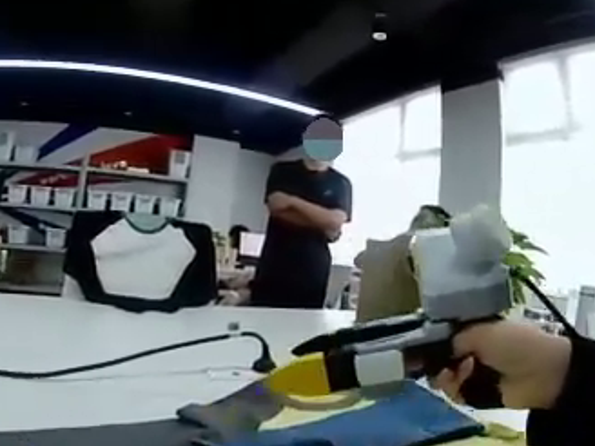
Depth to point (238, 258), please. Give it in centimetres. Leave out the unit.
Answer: 347.8
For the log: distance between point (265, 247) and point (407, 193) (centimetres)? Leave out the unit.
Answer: 208.7
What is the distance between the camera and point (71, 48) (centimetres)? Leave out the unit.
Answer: 301.9
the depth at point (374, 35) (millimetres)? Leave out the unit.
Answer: 2503
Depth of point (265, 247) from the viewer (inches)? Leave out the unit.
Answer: 75.6
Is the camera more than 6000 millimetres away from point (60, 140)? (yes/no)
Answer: No.
